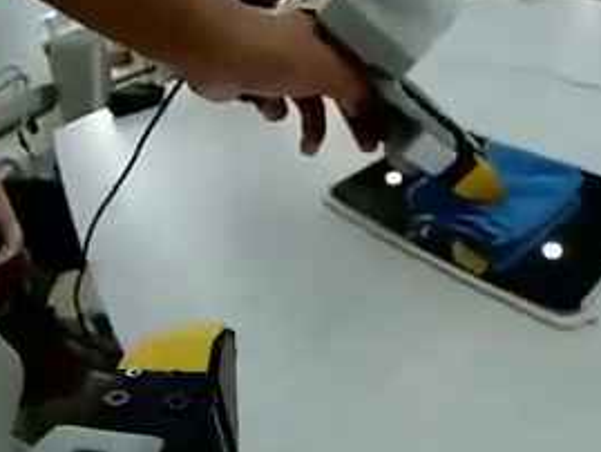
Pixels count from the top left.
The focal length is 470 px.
Query: Say how much deeper point column 92, row 182 sits than point column 322, row 36. Reply in plain English.
Result: The gap is 25.2 centimeters.
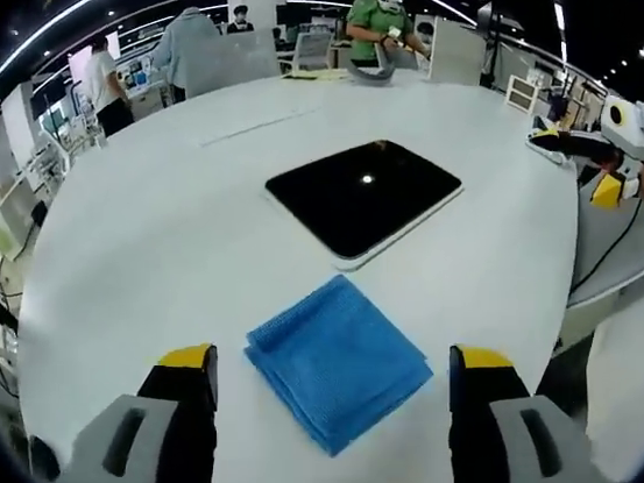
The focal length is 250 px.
Query: Say how much deeper point column 219, row 69 sits than point column 356, row 178. Reply in plain English.
Result: The gap is 52.3 centimeters.
